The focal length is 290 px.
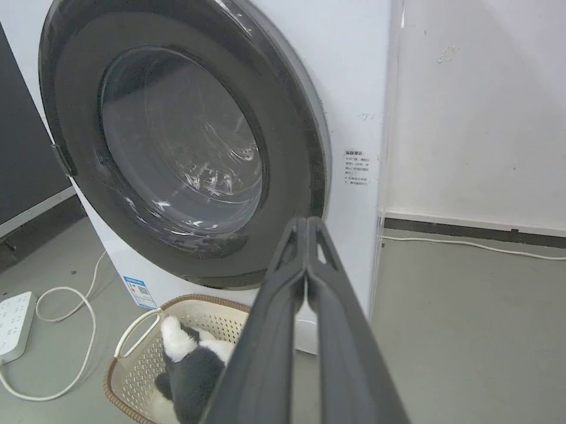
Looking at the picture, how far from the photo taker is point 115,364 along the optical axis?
52.9cm

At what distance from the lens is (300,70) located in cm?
30.8

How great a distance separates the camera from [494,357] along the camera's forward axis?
0.593 meters

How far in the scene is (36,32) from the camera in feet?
1.463

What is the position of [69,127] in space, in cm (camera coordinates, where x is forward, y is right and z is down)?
(49.2, -35.6, -14.2)

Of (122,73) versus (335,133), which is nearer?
(335,133)

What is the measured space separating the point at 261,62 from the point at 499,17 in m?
0.675

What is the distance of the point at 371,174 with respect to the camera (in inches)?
14.04

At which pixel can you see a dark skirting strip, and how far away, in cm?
[513,234], 85.4 cm

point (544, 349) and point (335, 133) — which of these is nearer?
point (335, 133)

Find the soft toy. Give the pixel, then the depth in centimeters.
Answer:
[192,368], 53.2 centimeters

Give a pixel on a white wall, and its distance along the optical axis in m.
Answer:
(513,106), 0.691 m

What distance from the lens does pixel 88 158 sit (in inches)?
20.62

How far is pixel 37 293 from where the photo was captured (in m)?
0.951

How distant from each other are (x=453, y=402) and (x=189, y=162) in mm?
676

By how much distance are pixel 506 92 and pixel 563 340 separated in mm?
605

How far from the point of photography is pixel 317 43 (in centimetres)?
30.4

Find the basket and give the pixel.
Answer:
[140, 371]

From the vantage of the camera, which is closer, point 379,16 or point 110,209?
point 379,16

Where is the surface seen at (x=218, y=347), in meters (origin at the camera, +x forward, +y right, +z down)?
(0.565, -0.124, 0.260)

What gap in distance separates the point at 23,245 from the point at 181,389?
1141 millimetres
